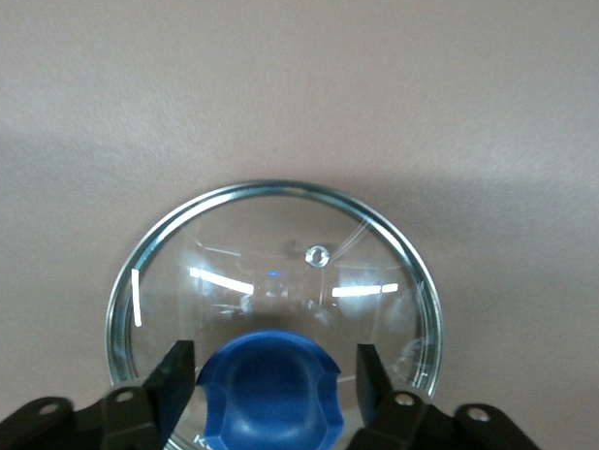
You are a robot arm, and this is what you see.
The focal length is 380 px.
Identify whichever of the surface at (587, 321) and the surface at (273, 425) lies farther from the camera. -> Of the surface at (587, 321) and the surface at (273, 425), the more distant from the viewpoint is the surface at (587, 321).
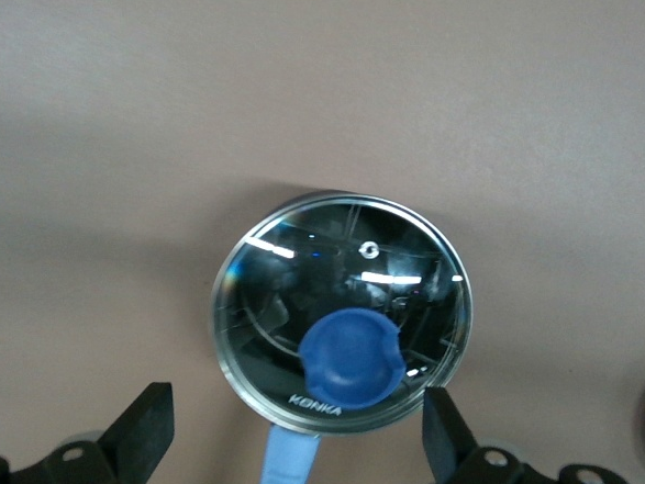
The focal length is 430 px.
Identify whichever of the surface at (610, 306) and the surface at (418, 326) lies farther from the camera. -> Of the surface at (610, 306) and the surface at (418, 326), the more distant from the viewpoint is the surface at (610, 306).
